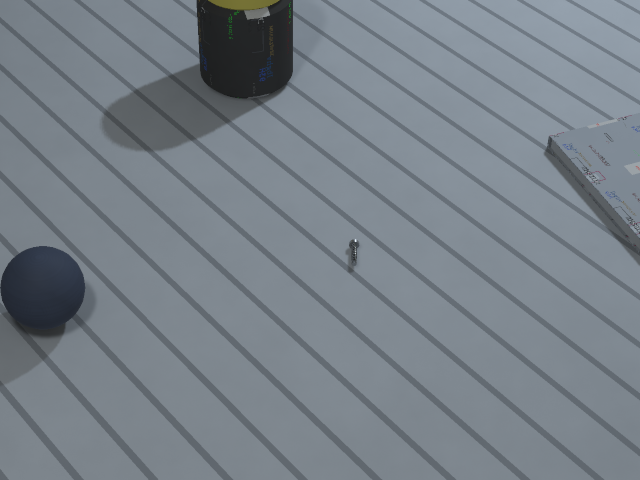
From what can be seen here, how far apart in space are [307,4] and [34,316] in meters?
0.475

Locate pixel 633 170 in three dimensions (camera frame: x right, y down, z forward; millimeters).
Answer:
(244, -54, 1046)

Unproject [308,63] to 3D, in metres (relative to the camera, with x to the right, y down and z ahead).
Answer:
(-0.010, -0.154, 1.171)

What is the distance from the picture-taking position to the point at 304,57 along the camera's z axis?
117.8cm

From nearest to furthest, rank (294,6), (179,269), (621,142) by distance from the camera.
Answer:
(179,269)
(621,142)
(294,6)

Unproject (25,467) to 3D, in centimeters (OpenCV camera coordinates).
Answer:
(-18.4, 14.2, 83.7)

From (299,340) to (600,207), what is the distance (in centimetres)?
27.1

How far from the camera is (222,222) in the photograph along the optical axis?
1.012m

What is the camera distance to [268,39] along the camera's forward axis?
109.1 cm

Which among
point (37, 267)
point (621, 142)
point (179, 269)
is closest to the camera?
point (37, 267)

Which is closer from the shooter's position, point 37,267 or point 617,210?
point 37,267

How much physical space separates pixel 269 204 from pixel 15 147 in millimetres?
216

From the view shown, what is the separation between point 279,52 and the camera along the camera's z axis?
110.8cm

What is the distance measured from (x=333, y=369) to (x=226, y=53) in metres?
0.320

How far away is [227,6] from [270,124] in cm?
10.3

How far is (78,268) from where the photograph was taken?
2.995 feet

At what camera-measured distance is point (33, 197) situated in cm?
103.1

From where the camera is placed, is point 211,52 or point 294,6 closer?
point 211,52

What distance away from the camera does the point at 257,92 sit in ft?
3.678

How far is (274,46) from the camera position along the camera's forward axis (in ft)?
3.607

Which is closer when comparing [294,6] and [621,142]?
[621,142]

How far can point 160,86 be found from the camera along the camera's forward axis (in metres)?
1.142

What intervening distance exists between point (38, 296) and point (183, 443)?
0.459 feet
